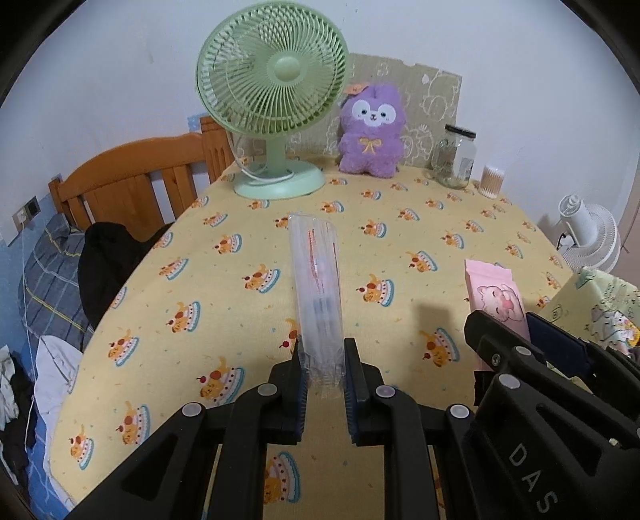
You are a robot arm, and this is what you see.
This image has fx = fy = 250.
Input: Is the surface at 499,361 in excess of 6 centimeters from the lens? Write 1 for yes and 0 for no.
Output: 1
Input: Report the depth value at the surface at 467,143.
Output: about 39.6 centimeters
Input: Tell me the distance between the surface at 369,150 and the surface at 166,107.
Output: about 54.9 centimeters
Input: How far off is the surface at 412,143 from the surface at 467,143?
Output: about 15.5 centimeters
